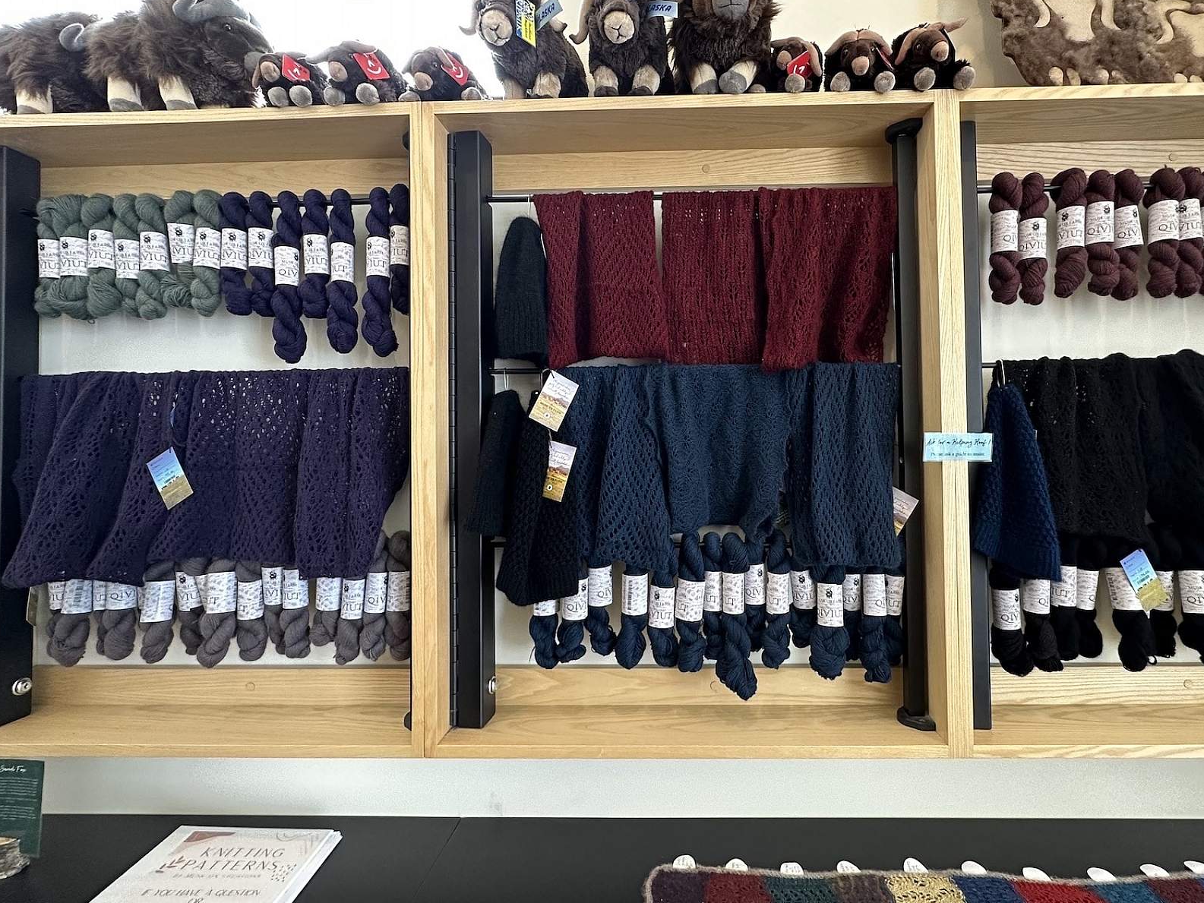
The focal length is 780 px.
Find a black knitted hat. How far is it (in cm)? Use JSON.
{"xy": [522, 294], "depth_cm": 101.0}
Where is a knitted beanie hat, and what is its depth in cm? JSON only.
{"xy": [1015, 492], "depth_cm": 96.7}
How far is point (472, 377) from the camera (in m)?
0.981
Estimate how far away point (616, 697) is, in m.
1.082
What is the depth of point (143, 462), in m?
1.022
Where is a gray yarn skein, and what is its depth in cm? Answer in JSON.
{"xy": [397, 614], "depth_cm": 104.1}
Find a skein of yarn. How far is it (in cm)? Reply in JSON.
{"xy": [378, 276], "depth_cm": 102.9}
